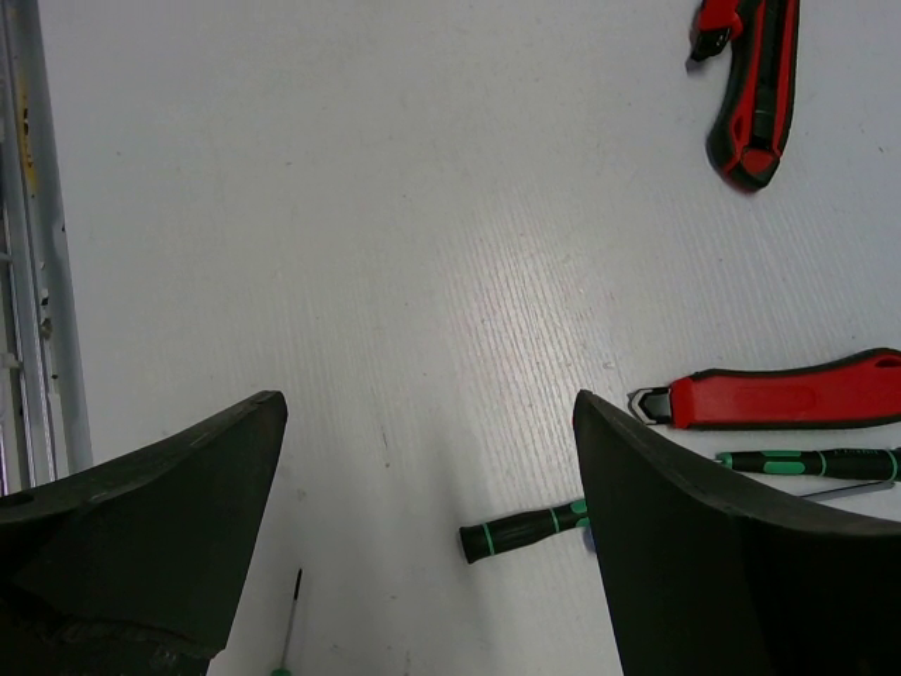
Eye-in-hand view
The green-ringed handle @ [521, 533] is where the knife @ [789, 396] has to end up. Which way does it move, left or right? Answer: left
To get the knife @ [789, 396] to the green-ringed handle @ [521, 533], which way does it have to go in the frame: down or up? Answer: down
